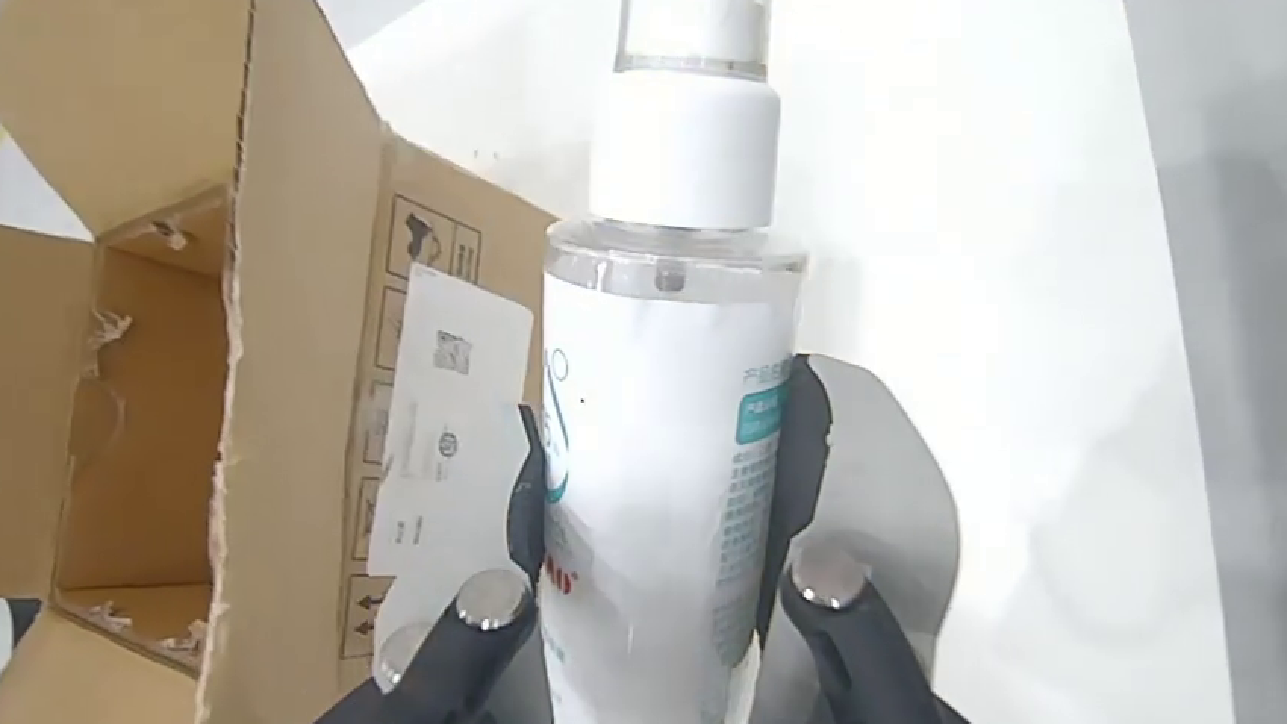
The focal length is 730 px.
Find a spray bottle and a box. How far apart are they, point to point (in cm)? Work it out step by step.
Spray bottle: at (671, 291), depth ≈ 9.5 cm
Box: at (132, 430), depth ≈ 46.7 cm
Difference across the image ≈ 35.3 cm
Depth difference = 46.7 − 9.5 = 37.2 cm
Total distance = √(difference across the image² + depth difference²) = √(35.3² + 37.2²) = 51.3 cm
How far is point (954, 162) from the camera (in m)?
0.320
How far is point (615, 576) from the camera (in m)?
0.110
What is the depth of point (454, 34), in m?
0.528
